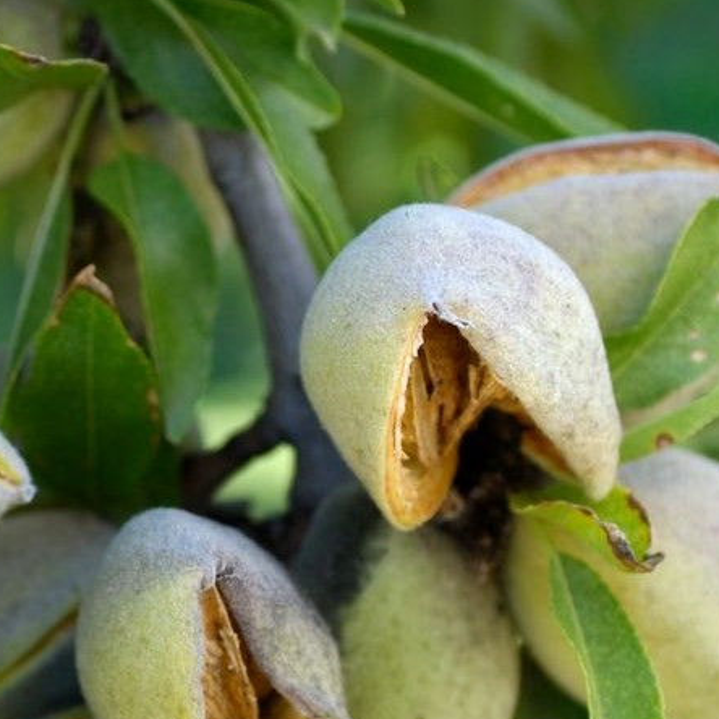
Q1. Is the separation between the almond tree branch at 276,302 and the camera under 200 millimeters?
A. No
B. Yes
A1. A

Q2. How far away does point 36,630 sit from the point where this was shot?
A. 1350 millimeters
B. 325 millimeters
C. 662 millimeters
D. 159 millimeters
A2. B

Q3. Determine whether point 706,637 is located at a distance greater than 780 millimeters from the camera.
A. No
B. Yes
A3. A

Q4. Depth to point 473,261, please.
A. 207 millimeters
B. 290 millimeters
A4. B

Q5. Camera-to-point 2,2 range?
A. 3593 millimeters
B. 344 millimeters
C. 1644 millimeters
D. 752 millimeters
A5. B

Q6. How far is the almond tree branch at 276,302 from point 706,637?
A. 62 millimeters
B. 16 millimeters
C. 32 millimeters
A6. A

